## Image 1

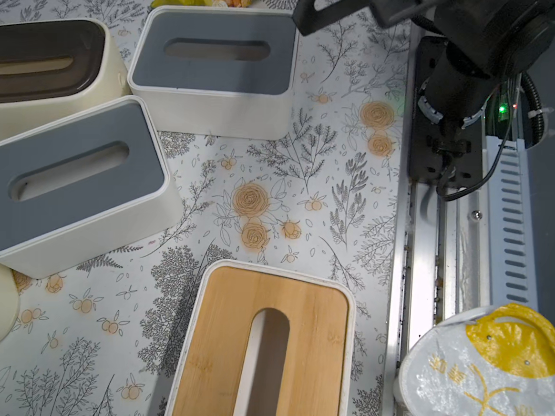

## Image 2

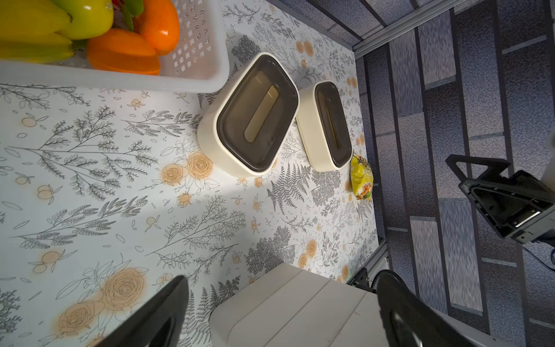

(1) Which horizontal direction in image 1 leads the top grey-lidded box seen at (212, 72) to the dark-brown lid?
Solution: Left
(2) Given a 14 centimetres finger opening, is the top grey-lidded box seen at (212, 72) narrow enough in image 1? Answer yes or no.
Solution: No
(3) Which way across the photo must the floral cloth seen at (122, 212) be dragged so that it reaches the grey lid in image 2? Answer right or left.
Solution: Right
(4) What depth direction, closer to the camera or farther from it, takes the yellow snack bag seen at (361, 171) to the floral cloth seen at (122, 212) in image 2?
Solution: Closer
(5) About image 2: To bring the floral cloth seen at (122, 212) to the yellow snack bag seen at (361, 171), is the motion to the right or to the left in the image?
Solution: Right
